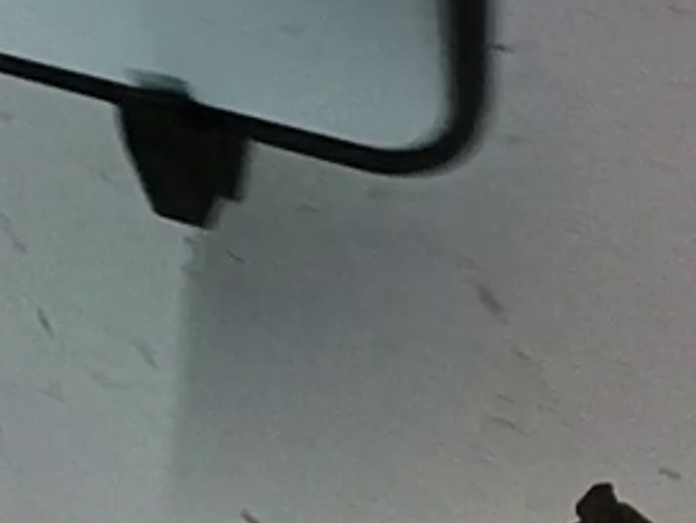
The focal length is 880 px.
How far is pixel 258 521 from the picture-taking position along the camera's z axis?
184 millimetres

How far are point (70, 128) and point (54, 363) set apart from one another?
5.6 centimetres

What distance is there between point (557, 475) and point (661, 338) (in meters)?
0.033

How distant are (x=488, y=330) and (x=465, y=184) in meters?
0.029

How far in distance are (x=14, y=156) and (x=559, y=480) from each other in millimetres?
145

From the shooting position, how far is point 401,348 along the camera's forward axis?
0.580ft

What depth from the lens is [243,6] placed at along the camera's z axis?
0.128m

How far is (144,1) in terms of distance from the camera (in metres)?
0.135

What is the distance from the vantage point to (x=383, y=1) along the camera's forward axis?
0.117 m

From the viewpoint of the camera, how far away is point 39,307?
0.653 ft

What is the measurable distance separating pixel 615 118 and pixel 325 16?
0.071 metres

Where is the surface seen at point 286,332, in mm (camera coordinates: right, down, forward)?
(-13, 15, 183)

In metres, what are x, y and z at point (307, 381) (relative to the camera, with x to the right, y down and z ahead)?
(-0.008, 0.025, 0.182)

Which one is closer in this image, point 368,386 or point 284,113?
point 284,113

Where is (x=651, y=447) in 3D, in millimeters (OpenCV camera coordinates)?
(59, 37, 163)

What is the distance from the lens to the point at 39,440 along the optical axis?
0.199 meters

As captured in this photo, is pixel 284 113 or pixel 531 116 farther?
pixel 531 116

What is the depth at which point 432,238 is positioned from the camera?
0.176 m

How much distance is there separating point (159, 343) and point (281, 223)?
39mm

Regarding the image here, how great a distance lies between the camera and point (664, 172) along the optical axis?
0.164 meters

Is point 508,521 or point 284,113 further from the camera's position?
point 508,521
